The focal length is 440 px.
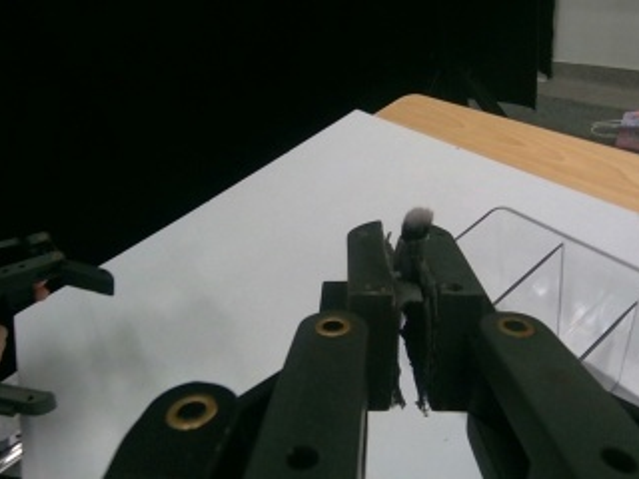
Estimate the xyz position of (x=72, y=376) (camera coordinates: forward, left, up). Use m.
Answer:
(0.416, 0.225, -0.126)

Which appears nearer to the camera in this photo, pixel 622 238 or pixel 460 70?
pixel 622 238

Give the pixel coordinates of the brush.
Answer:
(418, 220)

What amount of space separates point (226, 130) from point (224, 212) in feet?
2.429

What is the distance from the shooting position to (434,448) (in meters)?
0.261

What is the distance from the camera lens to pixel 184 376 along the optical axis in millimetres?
373

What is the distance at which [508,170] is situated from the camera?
0.424 meters

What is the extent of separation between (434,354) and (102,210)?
47.12 inches

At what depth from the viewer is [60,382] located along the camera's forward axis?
0.416 meters

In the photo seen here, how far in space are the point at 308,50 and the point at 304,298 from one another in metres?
1.036

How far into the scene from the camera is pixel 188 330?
411mm

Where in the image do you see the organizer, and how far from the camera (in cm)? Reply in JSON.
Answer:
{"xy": [622, 308], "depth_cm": 21.5}

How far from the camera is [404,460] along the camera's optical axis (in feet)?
0.859

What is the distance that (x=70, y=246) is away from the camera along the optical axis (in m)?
1.128

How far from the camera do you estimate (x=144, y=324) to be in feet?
1.434

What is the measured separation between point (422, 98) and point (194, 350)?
1.551ft

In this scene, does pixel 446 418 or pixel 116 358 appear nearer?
pixel 446 418

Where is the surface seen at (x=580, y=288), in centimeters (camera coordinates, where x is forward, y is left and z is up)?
(23.3, -14.7, -2.8)

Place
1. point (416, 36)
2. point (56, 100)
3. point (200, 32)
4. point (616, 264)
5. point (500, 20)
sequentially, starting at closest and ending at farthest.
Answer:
point (616, 264) < point (56, 100) < point (200, 32) < point (500, 20) < point (416, 36)
